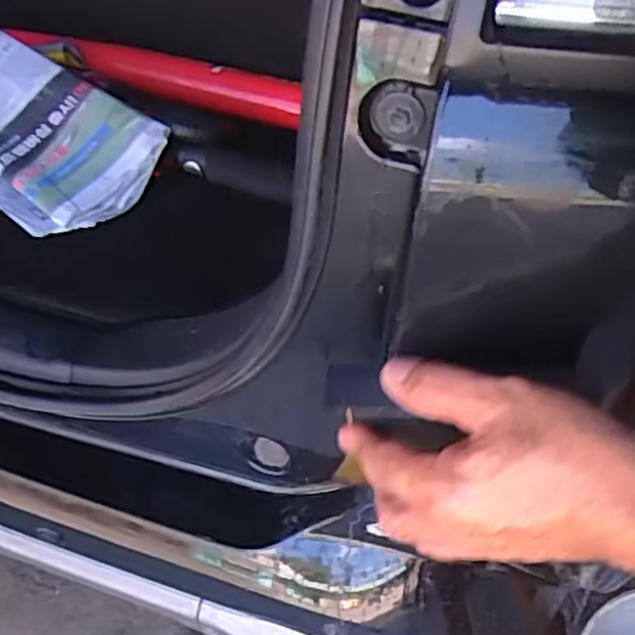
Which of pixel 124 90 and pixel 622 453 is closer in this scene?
pixel 622 453

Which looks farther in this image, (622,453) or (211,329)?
(211,329)

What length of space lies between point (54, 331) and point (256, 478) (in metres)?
0.206

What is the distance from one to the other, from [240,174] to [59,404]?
29.7 centimetres

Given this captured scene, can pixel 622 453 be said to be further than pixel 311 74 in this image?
No

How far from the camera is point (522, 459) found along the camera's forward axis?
28.9cm

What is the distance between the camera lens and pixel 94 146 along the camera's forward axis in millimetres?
719

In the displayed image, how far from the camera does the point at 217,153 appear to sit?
0.724 metres

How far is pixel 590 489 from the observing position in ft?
0.908

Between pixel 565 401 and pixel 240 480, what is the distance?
0.316 m

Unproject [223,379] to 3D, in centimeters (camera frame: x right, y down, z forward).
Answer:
(-6.4, 4.3, 48.5)

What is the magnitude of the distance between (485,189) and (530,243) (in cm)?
7.6

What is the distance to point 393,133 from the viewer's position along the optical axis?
34.0 centimetres

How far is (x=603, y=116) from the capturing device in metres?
0.278

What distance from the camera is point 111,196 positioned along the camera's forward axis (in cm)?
70.0

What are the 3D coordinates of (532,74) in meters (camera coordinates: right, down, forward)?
(0.079, -0.089, 0.270)

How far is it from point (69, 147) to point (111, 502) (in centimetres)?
37.1

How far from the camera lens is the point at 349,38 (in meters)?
0.320

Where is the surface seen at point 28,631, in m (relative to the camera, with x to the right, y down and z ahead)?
(-0.462, 0.501, 1.101)

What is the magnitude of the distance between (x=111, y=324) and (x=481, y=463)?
1.248 ft

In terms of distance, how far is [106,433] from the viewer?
1.862 feet

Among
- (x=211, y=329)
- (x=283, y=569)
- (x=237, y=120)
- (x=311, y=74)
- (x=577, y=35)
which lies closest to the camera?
(x=577, y=35)

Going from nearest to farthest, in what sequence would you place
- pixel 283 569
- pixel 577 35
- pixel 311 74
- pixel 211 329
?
pixel 577 35 < pixel 311 74 < pixel 211 329 < pixel 283 569
